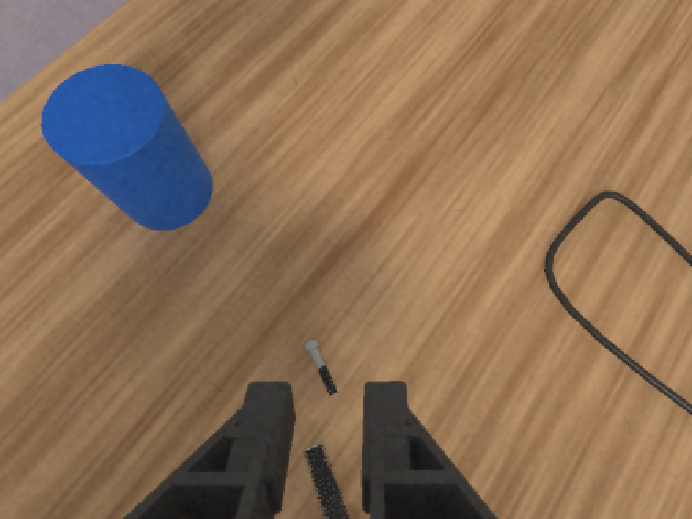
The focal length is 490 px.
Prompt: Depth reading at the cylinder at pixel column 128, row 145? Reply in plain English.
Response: The camera sees the cylinder at pixel column 128, row 145 at a depth of 146 millimeters.

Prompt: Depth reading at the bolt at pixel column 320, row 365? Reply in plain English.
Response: The camera sees the bolt at pixel column 320, row 365 at a depth of 176 millimeters.

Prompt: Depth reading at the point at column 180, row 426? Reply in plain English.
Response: The camera sees the point at column 180, row 426 at a depth of 176 millimeters.

